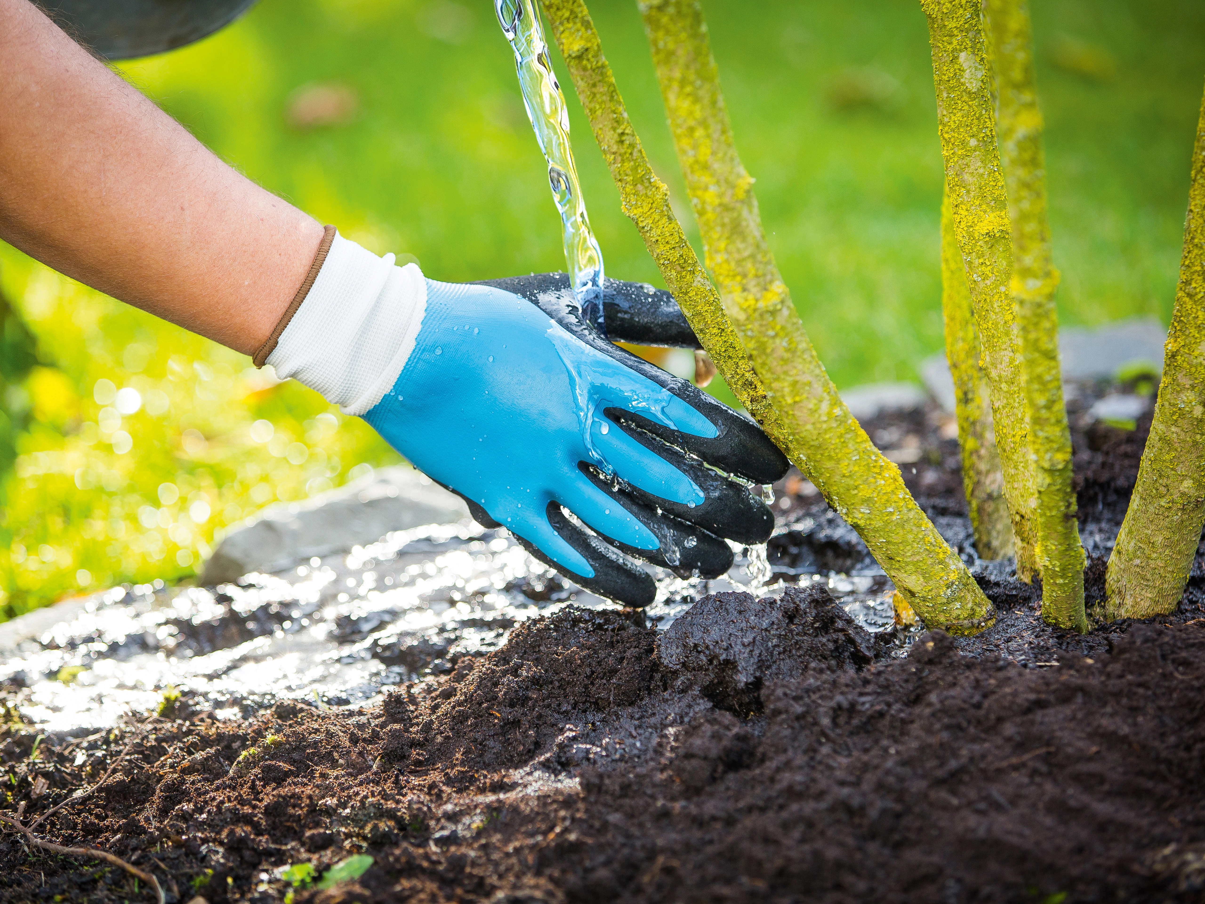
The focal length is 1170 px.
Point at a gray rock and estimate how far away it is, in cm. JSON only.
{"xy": [333, 523], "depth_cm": 68.1}
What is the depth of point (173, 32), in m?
0.654
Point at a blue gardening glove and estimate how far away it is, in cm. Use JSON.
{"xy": [539, 415], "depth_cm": 50.2}
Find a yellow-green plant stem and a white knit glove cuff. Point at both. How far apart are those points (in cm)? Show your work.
Yellow-green plant stem: pixel (970, 401), depth: about 50.5 cm
White knit glove cuff: pixel (353, 327), depth: about 50.1 cm
Offset across the image: about 26.7 cm
Depth offset = 50.5 - 50.1 = 0.4 cm
Total distance = sqrt(offset across the image^2 + depth offset^2) = sqrt(26.7^2 + 0.4^2) = 26.7 cm
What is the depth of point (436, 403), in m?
0.516
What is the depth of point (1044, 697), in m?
0.377
